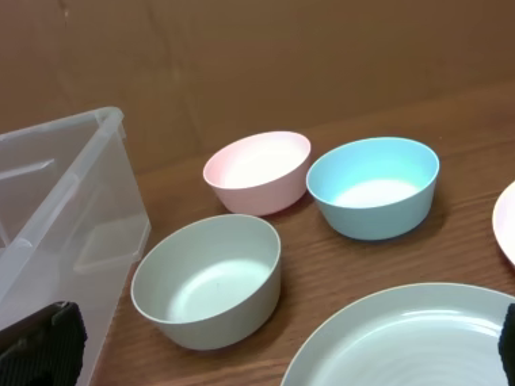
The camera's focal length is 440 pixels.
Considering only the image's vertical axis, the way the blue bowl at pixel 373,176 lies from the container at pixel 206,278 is up.
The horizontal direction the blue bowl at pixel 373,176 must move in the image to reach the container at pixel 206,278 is left.
